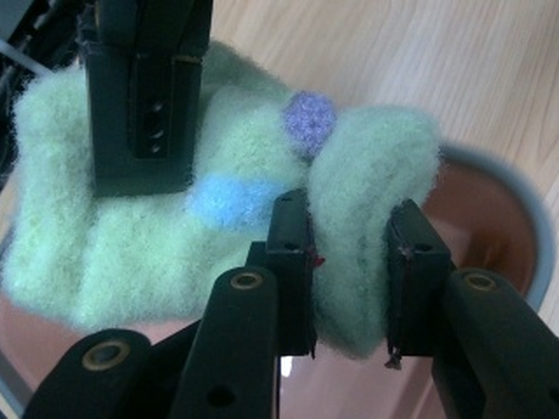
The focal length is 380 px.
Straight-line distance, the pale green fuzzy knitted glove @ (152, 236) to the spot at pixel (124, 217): 1.0 centimetres.
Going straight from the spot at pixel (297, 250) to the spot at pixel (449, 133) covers 19.4 centimetres.
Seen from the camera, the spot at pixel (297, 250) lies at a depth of 7.2 centimetres.
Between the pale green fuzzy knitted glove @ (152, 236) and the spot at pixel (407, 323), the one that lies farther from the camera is the pale green fuzzy knitted glove @ (152, 236).
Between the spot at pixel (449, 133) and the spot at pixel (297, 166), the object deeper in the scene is the spot at pixel (449, 133).
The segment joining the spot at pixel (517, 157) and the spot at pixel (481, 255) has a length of 6.2 centimetres.
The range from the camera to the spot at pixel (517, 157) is 20.6 centimetres.
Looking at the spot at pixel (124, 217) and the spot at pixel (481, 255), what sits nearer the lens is the spot at pixel (124, 217).
